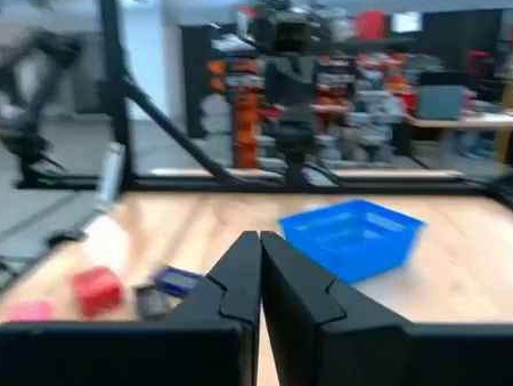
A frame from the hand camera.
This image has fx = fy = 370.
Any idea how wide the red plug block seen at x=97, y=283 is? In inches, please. 1.8
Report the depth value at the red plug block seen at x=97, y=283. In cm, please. 40.5
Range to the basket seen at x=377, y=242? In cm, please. 42.2
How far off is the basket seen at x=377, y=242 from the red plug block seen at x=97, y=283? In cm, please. 31.8
